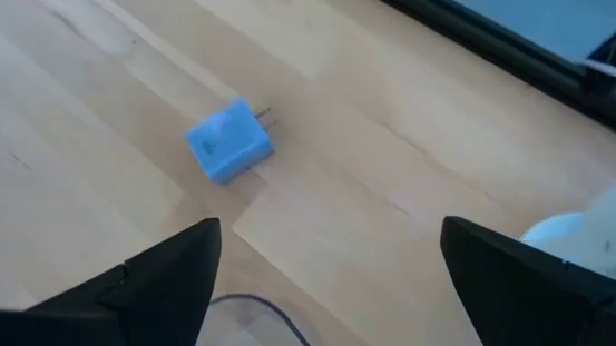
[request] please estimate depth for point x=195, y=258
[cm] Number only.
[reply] 8.6
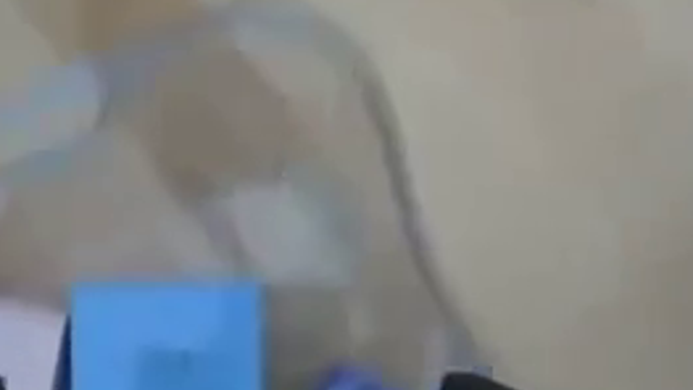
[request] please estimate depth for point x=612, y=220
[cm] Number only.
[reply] 27.9
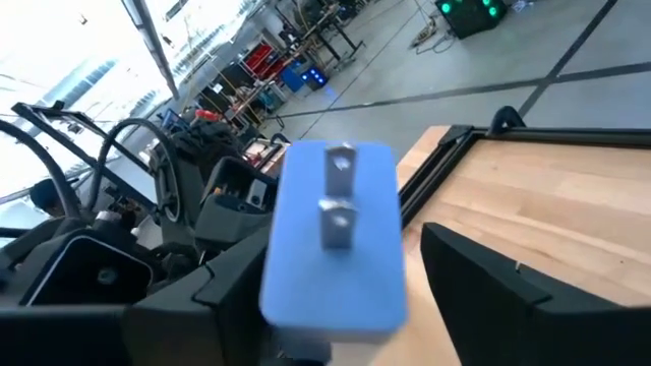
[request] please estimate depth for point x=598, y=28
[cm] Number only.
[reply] 204.8
